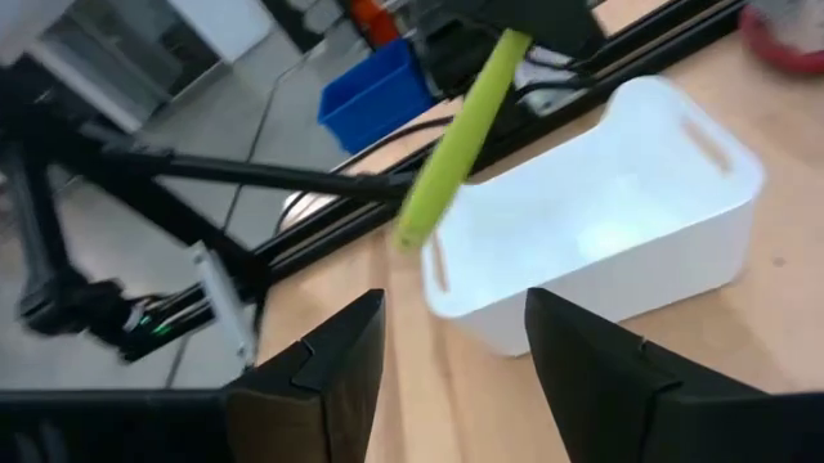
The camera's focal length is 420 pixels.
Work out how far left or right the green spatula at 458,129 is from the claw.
0.8 cm to the right
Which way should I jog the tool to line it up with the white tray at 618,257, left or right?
Right
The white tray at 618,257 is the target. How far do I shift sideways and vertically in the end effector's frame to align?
9.9 cm to the right; 3.4 cm down
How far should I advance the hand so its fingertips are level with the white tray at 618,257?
About 10.7 cm
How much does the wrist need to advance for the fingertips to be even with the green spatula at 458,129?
About 7.8 cm
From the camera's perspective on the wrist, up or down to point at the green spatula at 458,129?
Up
